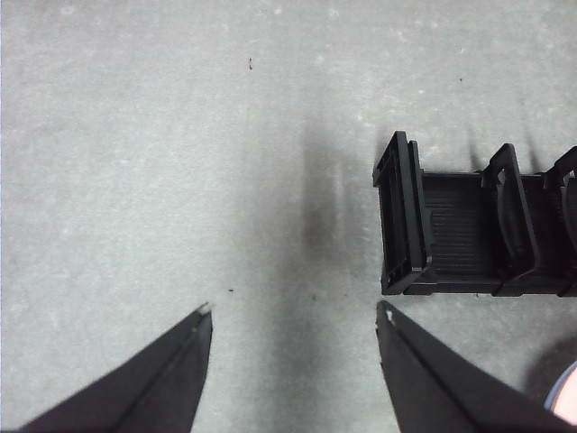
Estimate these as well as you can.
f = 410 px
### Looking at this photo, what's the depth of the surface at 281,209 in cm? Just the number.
39.1

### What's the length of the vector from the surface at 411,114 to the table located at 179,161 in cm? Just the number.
25.0

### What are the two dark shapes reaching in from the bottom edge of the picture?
They are the two fingers of the gripper.

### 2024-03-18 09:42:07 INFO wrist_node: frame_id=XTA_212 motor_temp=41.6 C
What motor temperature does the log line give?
The log line gives a motor temperature of 41.6 C.

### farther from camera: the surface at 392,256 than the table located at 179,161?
No.

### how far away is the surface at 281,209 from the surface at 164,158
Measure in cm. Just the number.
12.8

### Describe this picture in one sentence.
A gripper's open fingers are above a plain grey surface, with a black rack on the right and part of a round pinkish object with a blue edge in the lower right corner.

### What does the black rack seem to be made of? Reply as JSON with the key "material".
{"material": "plastic"}

